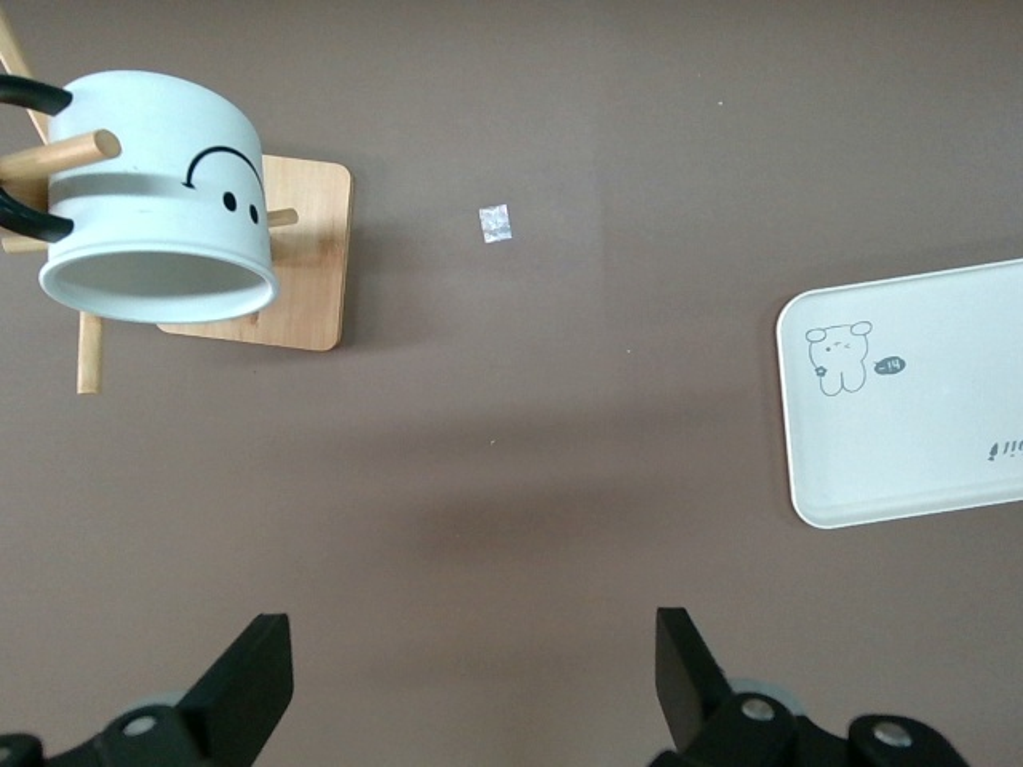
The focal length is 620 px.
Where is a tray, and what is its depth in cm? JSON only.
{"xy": [911, 401], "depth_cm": 55.9}
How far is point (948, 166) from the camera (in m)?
0.534
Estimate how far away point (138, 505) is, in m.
0.571
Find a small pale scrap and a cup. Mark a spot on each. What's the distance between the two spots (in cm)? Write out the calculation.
Small pale scrap: pixel (497, 224), depth ~ 54.1 cm
Cup: pixel (162, 210), depth ~ 25.1 cm
Difference in the image plane ~ 14.7 cm
Depth difference = 54.1 - 25.1 = 29.0 cm
Distance = sqrt(difference in the image plane**2 + depth difference**2) = sqrt(14.7**2 + 29.0**2) = 32.5 cm
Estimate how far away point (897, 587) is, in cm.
58.3
